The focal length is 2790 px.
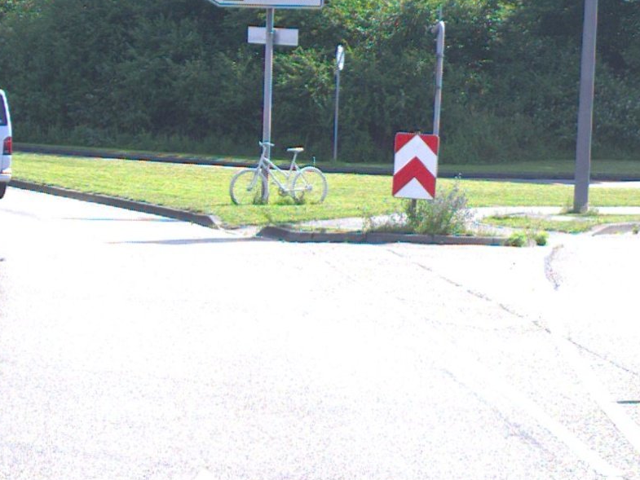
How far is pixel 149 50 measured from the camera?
7714 centimetres

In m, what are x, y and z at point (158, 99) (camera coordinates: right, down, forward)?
(-4.36, -3.80, 75.51)

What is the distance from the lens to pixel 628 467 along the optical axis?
13239mm

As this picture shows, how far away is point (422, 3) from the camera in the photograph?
239 feet

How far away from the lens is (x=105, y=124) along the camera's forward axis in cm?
7675

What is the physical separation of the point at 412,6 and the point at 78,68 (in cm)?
936

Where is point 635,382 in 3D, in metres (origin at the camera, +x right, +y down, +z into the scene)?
(2.01, 0.90, 17.81)

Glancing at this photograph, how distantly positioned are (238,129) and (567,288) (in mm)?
48920

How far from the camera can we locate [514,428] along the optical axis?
585 inches

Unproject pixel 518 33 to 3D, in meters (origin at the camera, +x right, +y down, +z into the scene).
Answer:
(5.35, -5.57, 75.43)

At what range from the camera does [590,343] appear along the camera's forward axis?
20.5 meters

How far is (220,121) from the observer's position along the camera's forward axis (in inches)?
2944

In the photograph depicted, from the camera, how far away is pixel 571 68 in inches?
3046

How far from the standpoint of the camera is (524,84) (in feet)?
245

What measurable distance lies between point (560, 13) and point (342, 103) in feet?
25.7
